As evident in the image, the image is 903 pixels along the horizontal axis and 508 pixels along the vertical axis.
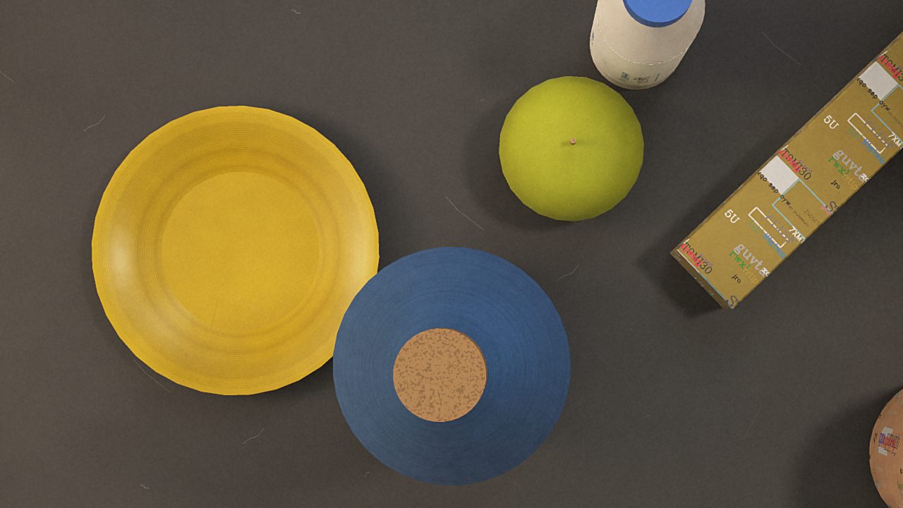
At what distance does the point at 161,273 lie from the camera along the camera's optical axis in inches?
33.30

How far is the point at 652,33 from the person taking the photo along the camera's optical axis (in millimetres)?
716

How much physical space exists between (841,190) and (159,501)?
14.78 inches

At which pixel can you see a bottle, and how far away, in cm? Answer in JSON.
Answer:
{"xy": [451, 365], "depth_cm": 53.1}

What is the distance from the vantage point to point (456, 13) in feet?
2.781

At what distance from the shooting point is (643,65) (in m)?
0.756

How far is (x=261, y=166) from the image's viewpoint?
844mm

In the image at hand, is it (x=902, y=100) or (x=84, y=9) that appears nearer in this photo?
(x=902, y=100)

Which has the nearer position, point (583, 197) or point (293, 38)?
point (583, 197)

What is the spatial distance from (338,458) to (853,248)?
0.924 ft

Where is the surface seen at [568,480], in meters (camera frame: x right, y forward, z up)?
(0.059, 0.838, -0.115)

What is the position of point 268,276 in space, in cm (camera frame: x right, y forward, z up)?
(-9.3, 84.4, -1.1)

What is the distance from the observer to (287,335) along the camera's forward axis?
0.838 metres

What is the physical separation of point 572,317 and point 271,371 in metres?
0.155

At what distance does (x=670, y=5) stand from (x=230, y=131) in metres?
0.253

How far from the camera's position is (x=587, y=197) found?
78.6 centimetres

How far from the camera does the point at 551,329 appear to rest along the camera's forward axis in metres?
0.600
